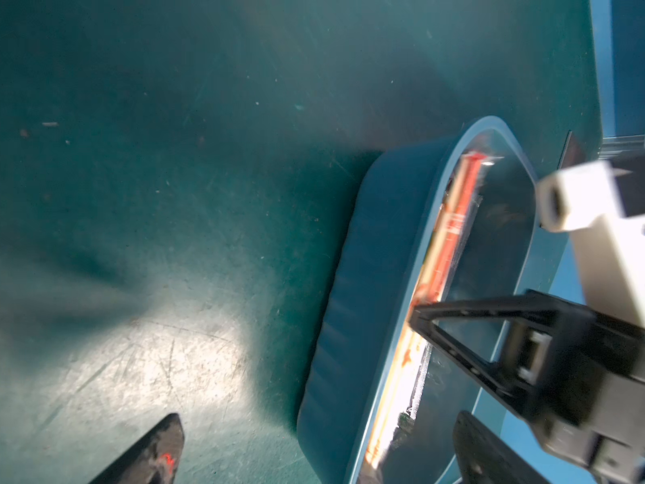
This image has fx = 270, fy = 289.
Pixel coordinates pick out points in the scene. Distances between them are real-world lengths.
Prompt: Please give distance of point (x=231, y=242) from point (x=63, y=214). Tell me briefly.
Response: Straight-line distance, point (x=231, y=242) to point (x=63, y=214): 6.2 centimeters.

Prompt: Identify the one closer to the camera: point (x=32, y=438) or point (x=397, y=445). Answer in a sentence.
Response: When point (x=32, y=438) and point (x=397, y=445) are compared by distance to the camera, the closer is point (x=32, y=438).

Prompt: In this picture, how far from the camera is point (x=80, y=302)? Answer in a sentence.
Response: Point (x=80, y=302) has a depth from the camera of 10.3 centimeters.

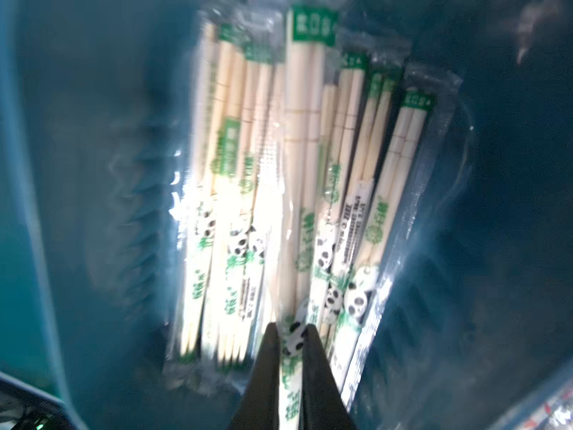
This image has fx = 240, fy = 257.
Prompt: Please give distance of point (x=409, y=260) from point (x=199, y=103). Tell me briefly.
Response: Straight-line distance, point (x=409, y=260) to point (x=199, y=103): 12.5 centimeters.

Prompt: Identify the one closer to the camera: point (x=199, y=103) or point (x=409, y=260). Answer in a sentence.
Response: When point (x=199, y=103) and point (x=409, y=260) are compared by distance to the camera, the closer is point (x=199, y=103).

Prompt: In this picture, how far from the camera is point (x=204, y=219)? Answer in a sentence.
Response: Point (x=204, y=219) has a depth from the camera of 12.7 centimeters.

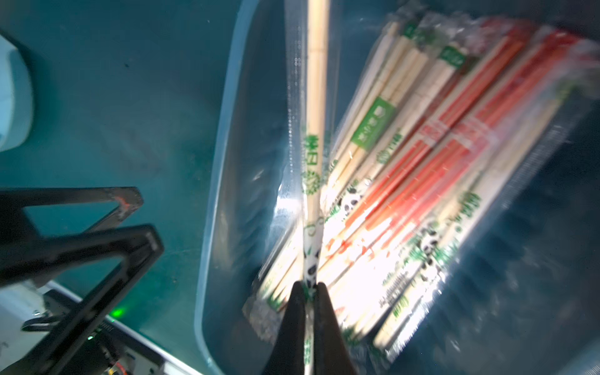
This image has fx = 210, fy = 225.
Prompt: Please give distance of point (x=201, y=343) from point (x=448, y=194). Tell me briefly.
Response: Straight-line distance, point (x=201, y=343) to point (x=448, y=194): 17.0 centimeters.

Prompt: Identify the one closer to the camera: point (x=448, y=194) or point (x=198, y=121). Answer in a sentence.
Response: When point (x=448, y=194) and point (x=198, y=121) are compared by distance to the camera, the closer is point (x=448, y=194).

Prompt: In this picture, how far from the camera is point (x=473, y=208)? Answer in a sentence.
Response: Point (x=473, y=208) has a depth from the camera of 11.4 centimeters.

